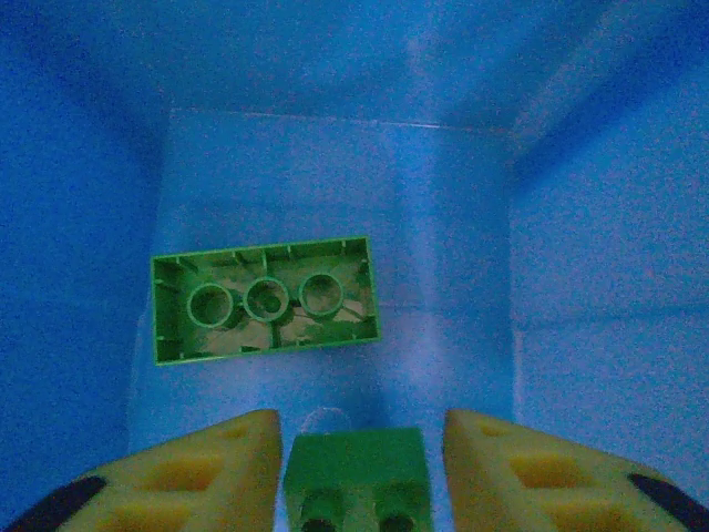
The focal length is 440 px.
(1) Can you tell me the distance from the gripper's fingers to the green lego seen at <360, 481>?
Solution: 1.1 cm.
